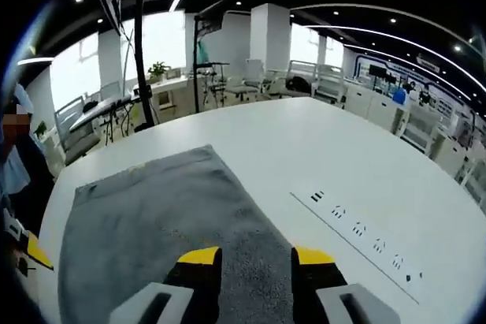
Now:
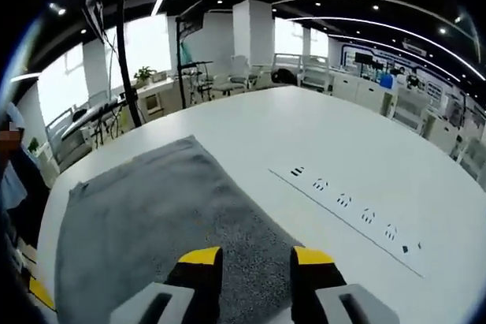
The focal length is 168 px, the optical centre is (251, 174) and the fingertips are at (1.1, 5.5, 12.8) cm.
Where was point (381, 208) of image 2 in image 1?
[391, 237]
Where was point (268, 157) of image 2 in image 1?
[284, 174]
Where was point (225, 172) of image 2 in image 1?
[247, 192]
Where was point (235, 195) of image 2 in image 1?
[257, 219]
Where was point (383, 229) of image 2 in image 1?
[391, 259]
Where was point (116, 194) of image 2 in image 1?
[127, 200]
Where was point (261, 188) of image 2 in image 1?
[283, 213]
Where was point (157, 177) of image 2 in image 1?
[173, 189]
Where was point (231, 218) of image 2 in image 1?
[254, 244]
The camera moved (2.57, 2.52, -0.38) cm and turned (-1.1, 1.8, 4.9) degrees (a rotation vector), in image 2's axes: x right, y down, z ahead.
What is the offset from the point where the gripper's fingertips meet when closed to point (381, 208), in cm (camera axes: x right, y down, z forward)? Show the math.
Same point in image 1: (391, 237)
Lens distortion: too large to triangulate
Depth by eye: about 18.0 cm
Right of the camera: about 18.3 cm
Down from the camera: about 4.8 cm
From the fingertips = (right, down, depth) - fingertips = (18.3, 4.8, 18.0) - (1.1, 5.5, 12.8) = (17.2, -0.7, 5.2) cm
Between the fingers? no
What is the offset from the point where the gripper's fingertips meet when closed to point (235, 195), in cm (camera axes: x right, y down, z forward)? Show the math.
Same point in image 1: (257, 219)
Lens distortion: small
Without the rotation = (257, 219) rotated by (1.1, -1.8, -4.9) degrees = (255, 215)
Shift in x = 255 - 235 = 20 px
Pixels from centre = 255 - 251 = 4 px
Depth = (focal length * move right - pixels from centre * move ahead) / shift = (168 * 2.57 - 4 * (-0.38)) / 20 = (431.76 - (-1.52)) / 20 = 433.28 / 20 = 21.7 cm
Right of the camera = (x - centre x) * depth / focal length = (235 - 251) * 21.7 / 168 = -2.1 cm
Down from the camera = (y - centre y) * depth / focal length = (195 - 174) * 21.7 / 168 = 2.7 cm
From the fingertips = (right, down, depth) - fingertips = (-2.1, 2.7, 21.7) - (1.1, 5.5, 12.8) = (-3.2, -2.8, 8.9) cm
Between the fingers? no
